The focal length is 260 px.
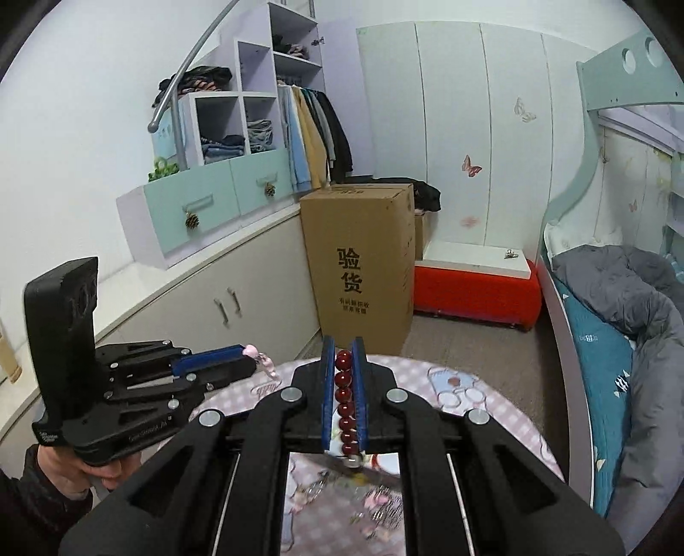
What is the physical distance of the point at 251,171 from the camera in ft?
3.247

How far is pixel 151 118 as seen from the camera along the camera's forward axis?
0.797 meters

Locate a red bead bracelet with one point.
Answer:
[344, 393]

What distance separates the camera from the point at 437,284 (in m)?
1.384

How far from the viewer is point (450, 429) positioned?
6.6 centimetres

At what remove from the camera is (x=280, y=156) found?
44.06 inches

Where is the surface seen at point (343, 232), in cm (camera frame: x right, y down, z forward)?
(0.7, -19.1, 108.9)

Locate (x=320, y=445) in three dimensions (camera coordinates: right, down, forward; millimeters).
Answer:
(-6, 47, 64)

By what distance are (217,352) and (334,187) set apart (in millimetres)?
1205

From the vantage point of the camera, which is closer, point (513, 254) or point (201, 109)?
point (201, 109)

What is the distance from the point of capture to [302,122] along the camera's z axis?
112.7 cm

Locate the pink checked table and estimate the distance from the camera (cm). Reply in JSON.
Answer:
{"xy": [505, 410], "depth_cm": 28.3}

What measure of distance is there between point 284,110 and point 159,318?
1072mm

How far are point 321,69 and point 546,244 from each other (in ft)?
5.635

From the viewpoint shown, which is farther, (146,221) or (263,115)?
(263,115)

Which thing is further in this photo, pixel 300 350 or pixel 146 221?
pixel 300 350

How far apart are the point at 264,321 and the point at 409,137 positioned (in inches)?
51.23

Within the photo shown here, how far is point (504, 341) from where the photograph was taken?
4.191 ft

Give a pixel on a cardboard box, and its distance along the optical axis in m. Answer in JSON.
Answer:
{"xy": [359, 265], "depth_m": 1.142}

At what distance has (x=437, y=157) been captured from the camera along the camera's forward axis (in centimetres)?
138.4
